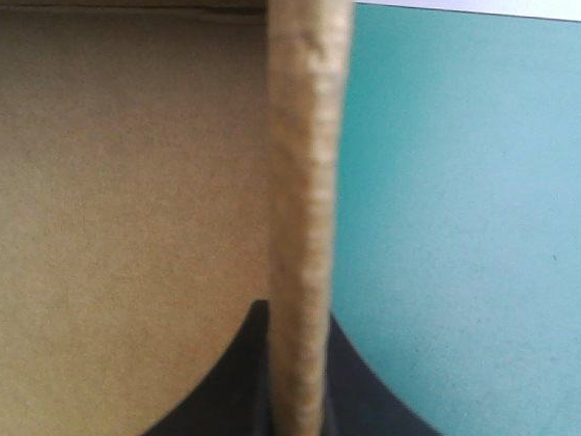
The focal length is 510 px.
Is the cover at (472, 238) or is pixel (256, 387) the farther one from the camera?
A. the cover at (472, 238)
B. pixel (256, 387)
A.
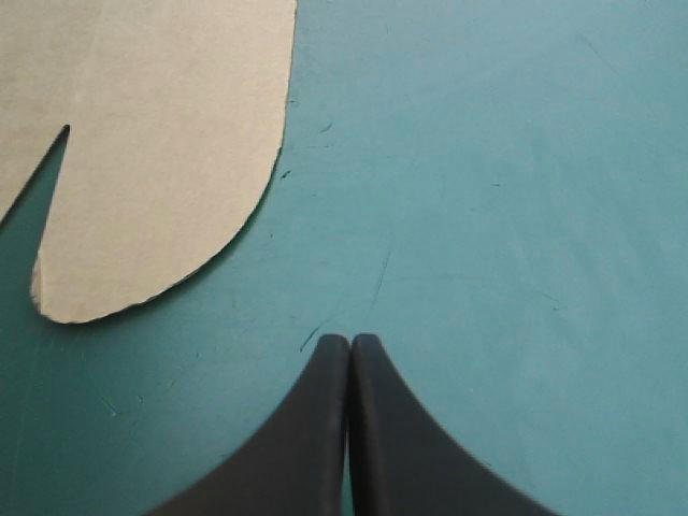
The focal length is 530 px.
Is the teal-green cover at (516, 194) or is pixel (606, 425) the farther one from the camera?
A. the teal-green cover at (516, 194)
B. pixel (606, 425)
A.
